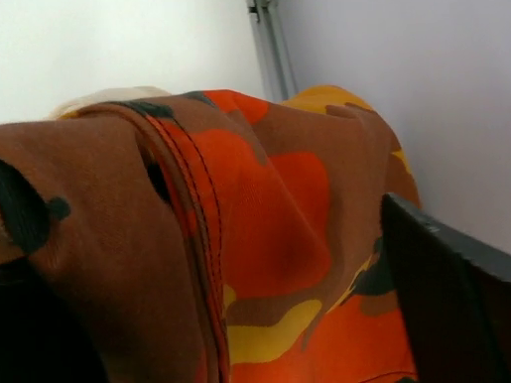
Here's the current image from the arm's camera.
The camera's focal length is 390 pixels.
Operator: Estimate the distance between the fingertips and the trousers at <283, 235>. Reply in plain English.
Robot: The trousers at <283, 235> are 2.0 cm away.
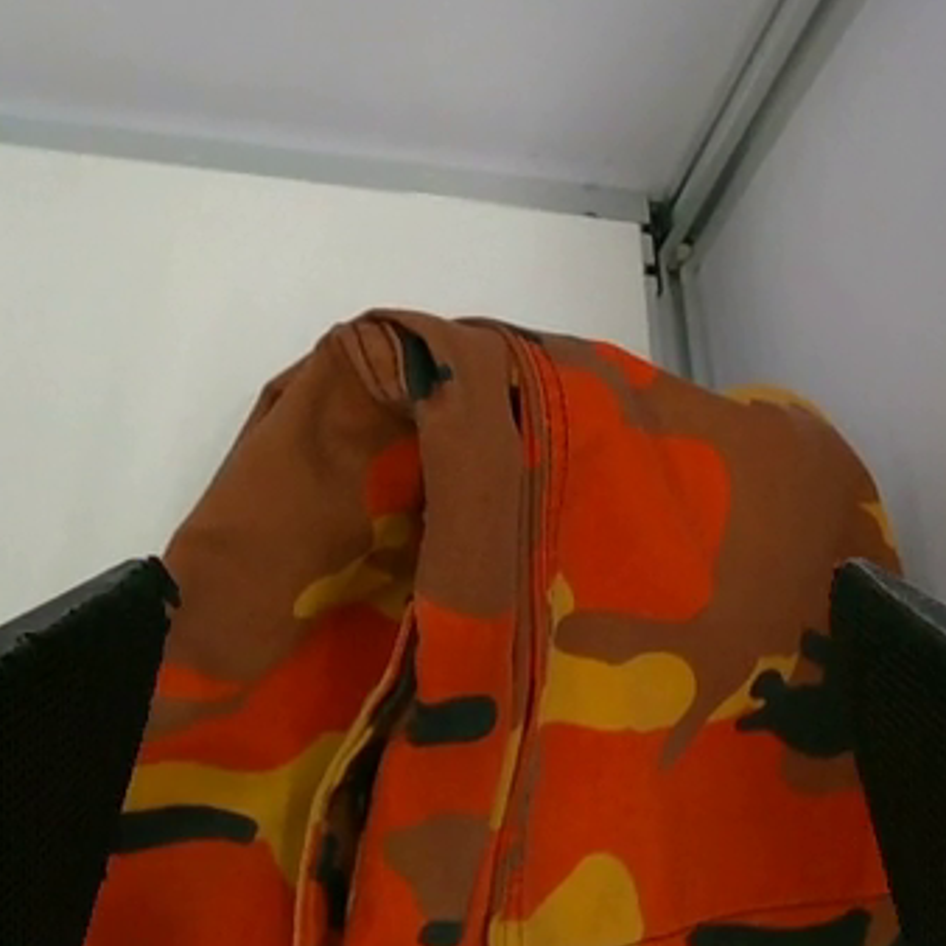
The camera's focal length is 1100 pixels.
Operator: Estimate the distance between the fingertips and the cloth at <519, 790>. Reply in plain English.
Robot: The cloth at <519, 790> is 17.3 cm away.
